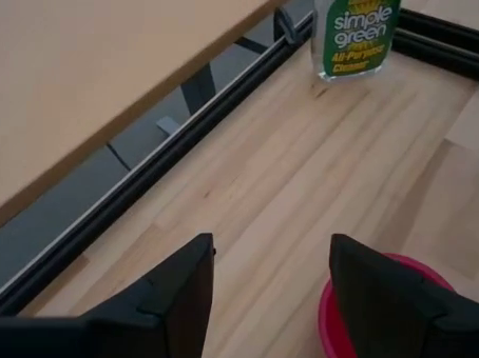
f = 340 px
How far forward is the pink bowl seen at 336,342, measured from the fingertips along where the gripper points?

About 0.12 metres

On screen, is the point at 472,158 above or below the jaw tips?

Above

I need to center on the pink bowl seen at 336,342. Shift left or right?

Right

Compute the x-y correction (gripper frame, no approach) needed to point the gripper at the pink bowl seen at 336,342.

0.06 metres right / 0.15 metres down

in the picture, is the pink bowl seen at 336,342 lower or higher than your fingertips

Lower

